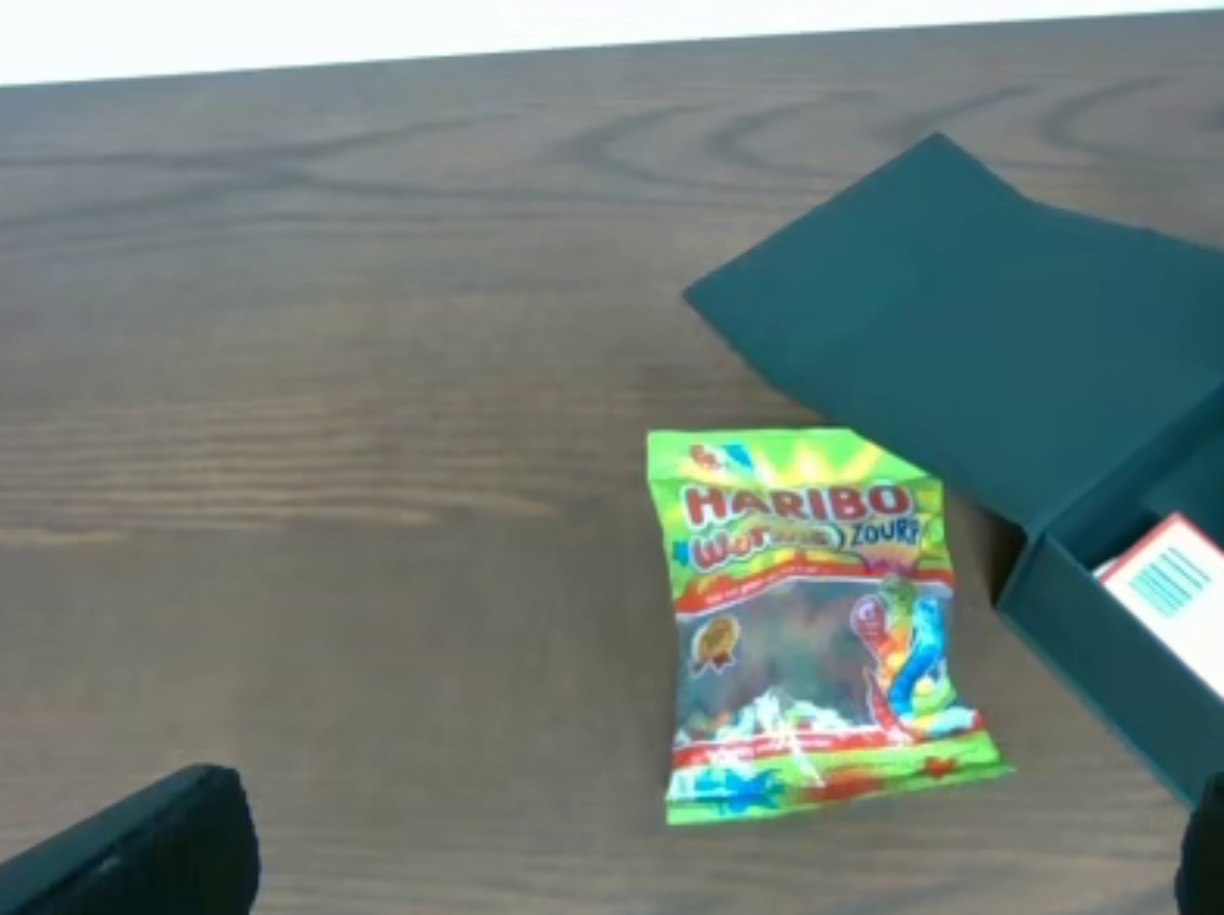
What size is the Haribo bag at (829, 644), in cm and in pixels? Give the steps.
True span ≈ 16.9 cm
Edge pixels: (817, 431), (838, 797)
Apparent span = √((838 − 817)² + (797 − 431)²) = 367 px
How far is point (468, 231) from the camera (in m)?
0.592
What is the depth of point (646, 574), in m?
0.482
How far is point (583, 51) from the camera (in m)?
0.664
